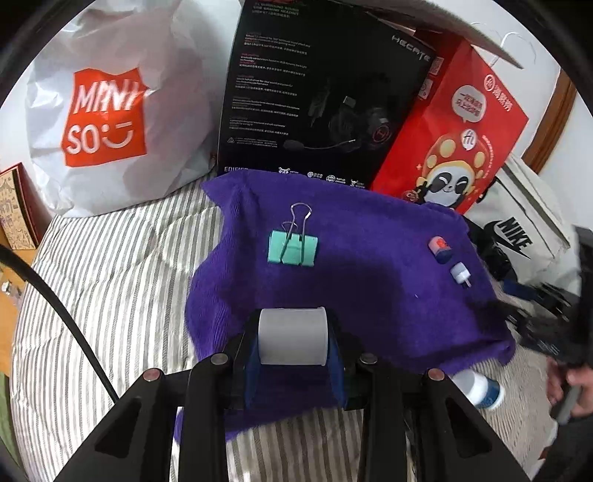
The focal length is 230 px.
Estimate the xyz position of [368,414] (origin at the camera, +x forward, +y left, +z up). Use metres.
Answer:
(0.051, -0.022, -0.045)

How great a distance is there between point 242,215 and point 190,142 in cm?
10.2

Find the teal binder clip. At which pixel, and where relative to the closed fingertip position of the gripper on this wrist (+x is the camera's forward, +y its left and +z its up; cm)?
(293, 249), offset (6.9, -0.1, 4.2)

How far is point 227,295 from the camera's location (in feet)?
0.459

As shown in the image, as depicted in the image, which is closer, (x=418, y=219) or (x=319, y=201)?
(x=319, y=201)

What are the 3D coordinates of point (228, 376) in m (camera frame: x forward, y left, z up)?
(0.070, 0.023, -0.042)

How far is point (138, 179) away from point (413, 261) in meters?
0.313

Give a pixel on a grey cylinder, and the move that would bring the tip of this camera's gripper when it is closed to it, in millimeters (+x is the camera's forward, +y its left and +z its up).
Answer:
(293,336), offset (-36, -1, 0)

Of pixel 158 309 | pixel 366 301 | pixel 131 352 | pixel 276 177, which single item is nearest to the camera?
pixel 131 352

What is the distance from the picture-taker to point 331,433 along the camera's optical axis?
129 millimetres

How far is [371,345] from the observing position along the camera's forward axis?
174mm

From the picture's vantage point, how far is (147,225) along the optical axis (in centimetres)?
19.8

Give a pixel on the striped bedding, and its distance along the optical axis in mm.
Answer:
(111, 277), 156 mm

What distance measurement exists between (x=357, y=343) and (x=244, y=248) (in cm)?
12.2

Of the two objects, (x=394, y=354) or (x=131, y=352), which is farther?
(x=394, y=354)

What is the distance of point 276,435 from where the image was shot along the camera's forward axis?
12.2 centimetres

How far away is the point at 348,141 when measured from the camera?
239 millimetres

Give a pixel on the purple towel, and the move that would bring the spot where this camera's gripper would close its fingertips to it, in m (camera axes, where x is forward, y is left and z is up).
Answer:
(370,297), offset (0.074, -0.074, -0.003)

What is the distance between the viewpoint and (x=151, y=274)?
0.170 metres

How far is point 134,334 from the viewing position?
13.7 cm

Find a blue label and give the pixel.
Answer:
(491, 393)

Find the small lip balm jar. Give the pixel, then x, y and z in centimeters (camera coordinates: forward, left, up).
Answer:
[439, 249], at (25.7, -19.4, 1.0)

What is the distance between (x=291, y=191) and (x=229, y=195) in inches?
2.67
